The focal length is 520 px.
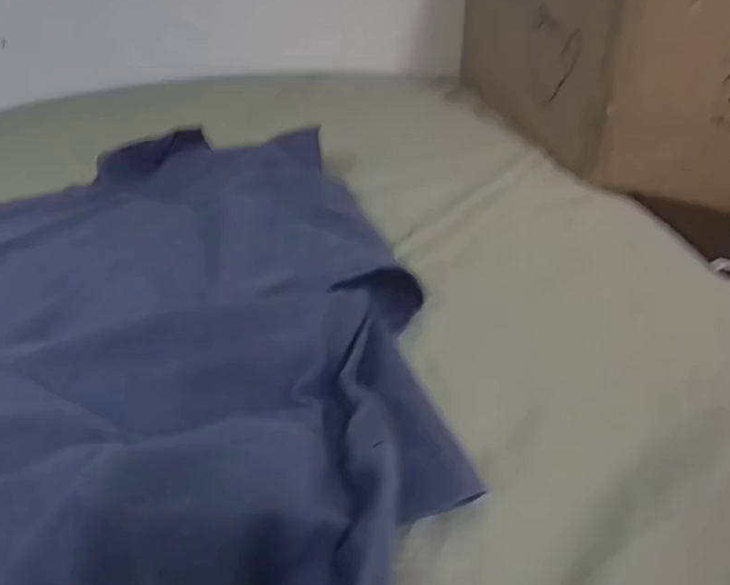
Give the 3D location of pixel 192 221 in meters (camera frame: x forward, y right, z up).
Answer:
(0.374, -0.125, 0.056)

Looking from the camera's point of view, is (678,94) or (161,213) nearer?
(161,213)

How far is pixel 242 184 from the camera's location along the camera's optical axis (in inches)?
16.23

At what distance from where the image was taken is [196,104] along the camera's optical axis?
2.274 feet

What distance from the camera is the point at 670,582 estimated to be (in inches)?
5.55

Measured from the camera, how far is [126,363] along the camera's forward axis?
0.794 ft

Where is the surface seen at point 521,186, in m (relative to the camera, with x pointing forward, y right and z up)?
(0.452, 0.138, 0.097)

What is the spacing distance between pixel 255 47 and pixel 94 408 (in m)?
0.903

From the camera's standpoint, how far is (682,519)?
165mm

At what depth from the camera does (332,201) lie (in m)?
0.379

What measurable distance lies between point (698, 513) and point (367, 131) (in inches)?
19.41

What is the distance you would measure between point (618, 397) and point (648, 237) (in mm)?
231

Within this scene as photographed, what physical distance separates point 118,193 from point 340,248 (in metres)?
0.222

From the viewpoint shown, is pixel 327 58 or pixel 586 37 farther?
pixel 327 58

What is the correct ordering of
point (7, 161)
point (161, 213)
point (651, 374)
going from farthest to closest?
point (7, 161) → point (161, 213) → point (651, 374)

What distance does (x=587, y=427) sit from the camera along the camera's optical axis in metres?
0.203

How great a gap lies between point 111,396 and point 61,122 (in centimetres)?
63.8

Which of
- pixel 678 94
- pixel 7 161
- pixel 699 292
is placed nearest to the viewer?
pixel 699 292

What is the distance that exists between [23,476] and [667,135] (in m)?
0.580

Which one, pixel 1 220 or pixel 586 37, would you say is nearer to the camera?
pixel 1 220

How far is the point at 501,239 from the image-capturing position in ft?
1.144

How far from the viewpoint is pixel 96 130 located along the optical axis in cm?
60.0

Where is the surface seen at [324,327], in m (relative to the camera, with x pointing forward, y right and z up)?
(0.264, -0.020, -0.018)
